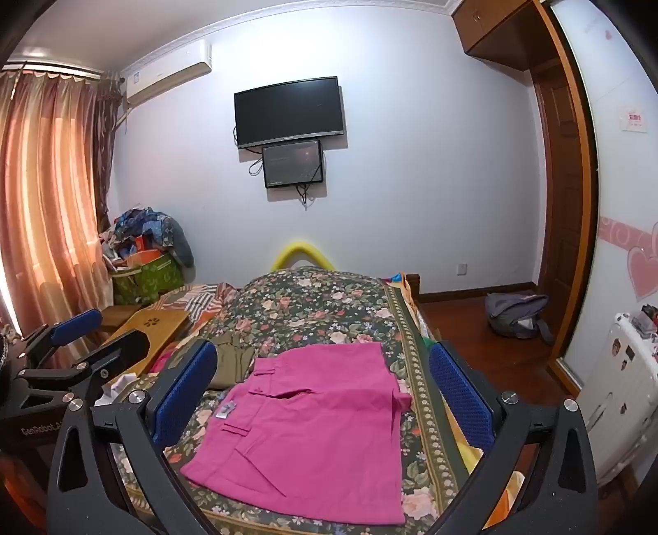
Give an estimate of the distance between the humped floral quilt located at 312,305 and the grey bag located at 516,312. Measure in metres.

1.27 metres

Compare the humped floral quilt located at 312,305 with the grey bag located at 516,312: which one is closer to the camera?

the humped floral quilt

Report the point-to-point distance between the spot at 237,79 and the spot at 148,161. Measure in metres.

0.99 metres

